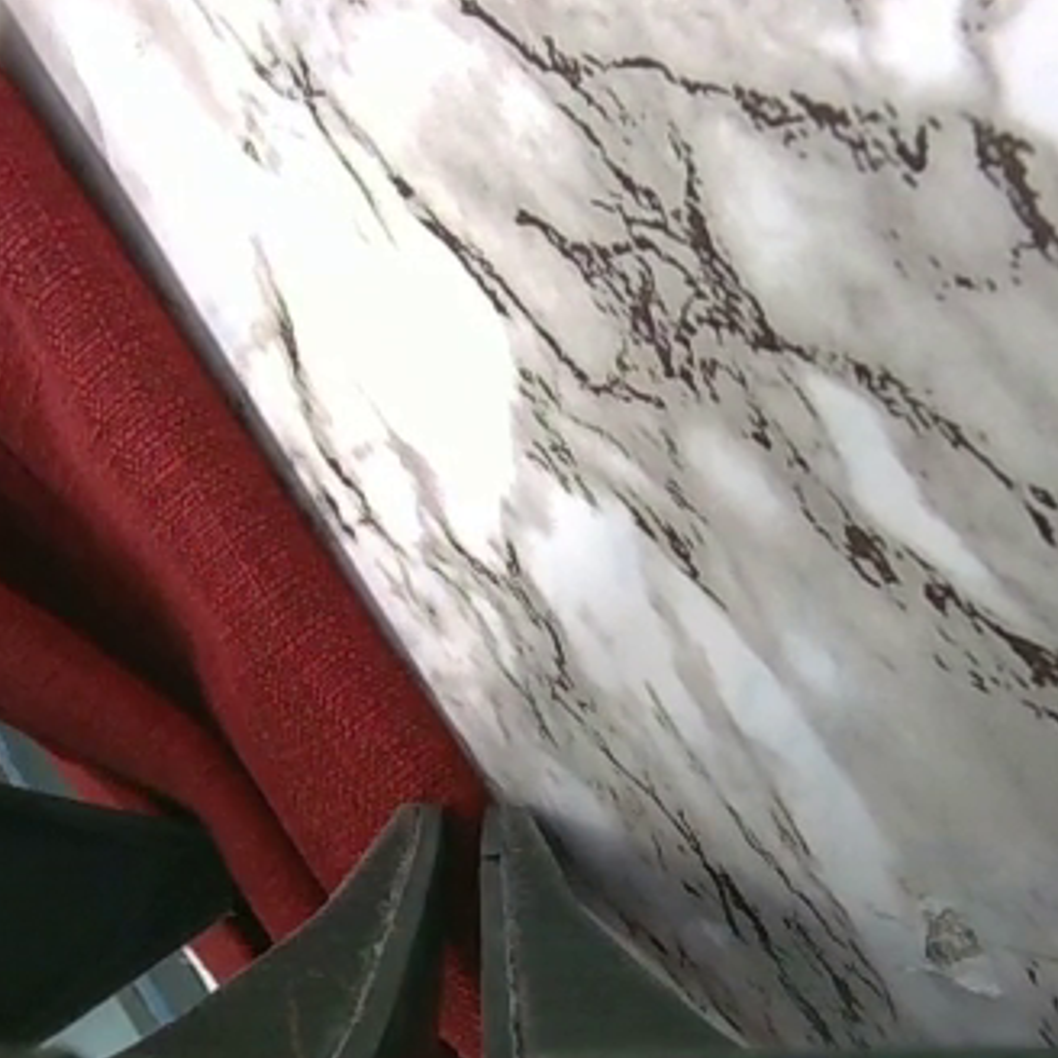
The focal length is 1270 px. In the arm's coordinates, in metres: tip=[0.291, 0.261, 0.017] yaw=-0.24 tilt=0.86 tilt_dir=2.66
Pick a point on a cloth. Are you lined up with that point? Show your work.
Cloth: pixel (40, 530)
Where the gripper would land if lowered straight down: (504, 811)
Offset right in the picture ≈ -0.080 m
Offset up in the picture ≈ 0.009 m
Picture right, in the arm's axes = (cos(yaw), sin(yaw)) = (cos(-0.24), sin(-0.24)) = (0.971, -0.238)
Picture up, in the arm's axes = (-sin(yaw), cos(yaw)) = (0.238, 0.971)
Move = offset right × picture right + offset up × picture up = -0.080 × (0.971, -0.238) + 0.009 × (0.238, 0.971) = (-0.076, 0.028) m
New position = tip + move = (0.291, 0.261) + (-0.076, 0.028) = (0.215, 0.289) m
Distance to move = √((-0.076)² + 0.028²) = 0.081 m
Lined up (within 0.02 m)? 0.081 ≥ 0.02, so no
